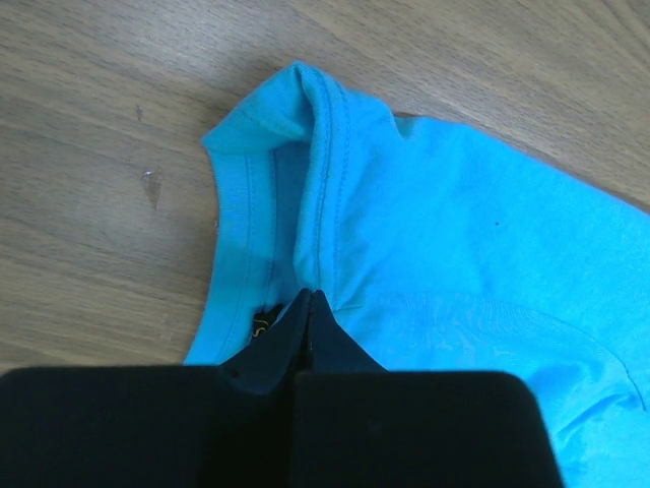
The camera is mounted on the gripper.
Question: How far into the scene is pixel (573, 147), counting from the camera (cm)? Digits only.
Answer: 17.0

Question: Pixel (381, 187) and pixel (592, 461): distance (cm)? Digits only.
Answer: 22.2

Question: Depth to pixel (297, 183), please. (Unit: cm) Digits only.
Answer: 15.1

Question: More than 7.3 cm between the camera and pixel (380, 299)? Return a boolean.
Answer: true

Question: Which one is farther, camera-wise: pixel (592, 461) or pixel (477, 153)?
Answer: pixel (592, 461)

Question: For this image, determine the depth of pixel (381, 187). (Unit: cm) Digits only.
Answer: 15.3

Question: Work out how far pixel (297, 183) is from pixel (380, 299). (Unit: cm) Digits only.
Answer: 6.2

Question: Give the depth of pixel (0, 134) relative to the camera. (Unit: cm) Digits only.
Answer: 12.9

